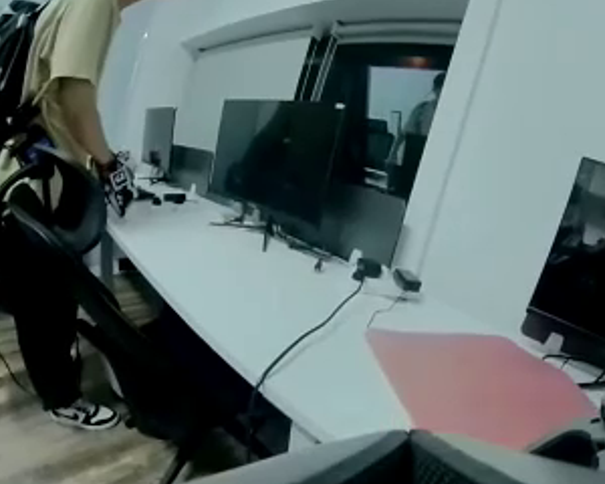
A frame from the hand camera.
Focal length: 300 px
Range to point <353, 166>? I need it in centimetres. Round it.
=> The depth is 144 cm.
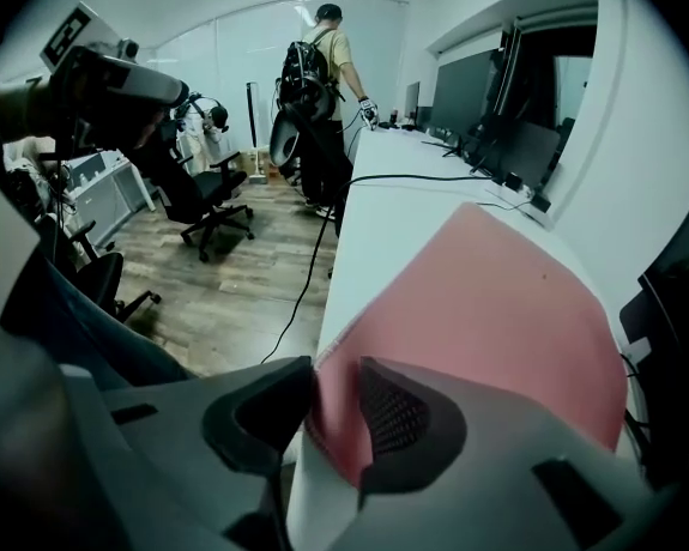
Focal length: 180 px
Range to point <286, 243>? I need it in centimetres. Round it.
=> The depth is 135 cm.
